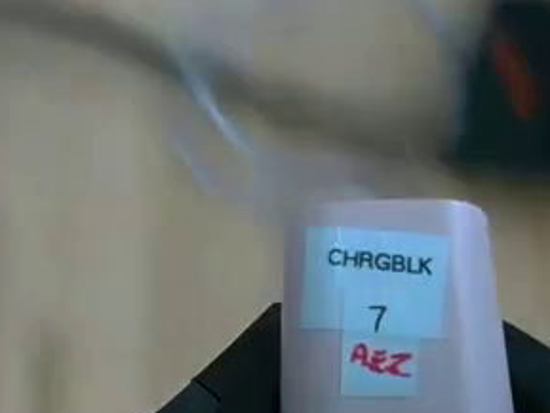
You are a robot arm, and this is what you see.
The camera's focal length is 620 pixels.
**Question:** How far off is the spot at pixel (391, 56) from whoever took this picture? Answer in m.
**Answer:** Estimated at 0.277 m.

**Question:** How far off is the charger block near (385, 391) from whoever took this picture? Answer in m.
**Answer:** Estimated at 0.067 m.

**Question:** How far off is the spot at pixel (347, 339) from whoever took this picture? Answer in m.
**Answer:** Estimated at 0.070 m.

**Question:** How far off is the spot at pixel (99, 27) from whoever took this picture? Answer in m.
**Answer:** Estimated at 0.309 m.

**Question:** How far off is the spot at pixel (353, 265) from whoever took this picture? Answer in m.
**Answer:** Estimated at 0.074 m.

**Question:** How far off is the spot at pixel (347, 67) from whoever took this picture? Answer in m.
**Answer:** Estimated at 0.280 m.

